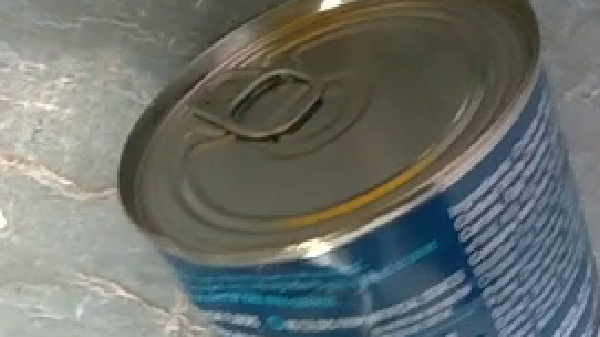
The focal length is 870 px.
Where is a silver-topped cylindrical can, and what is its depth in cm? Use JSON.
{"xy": [350, 182], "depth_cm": 14.3}
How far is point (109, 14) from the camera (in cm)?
18.5
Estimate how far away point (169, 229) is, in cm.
15.4
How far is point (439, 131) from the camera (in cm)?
14.3
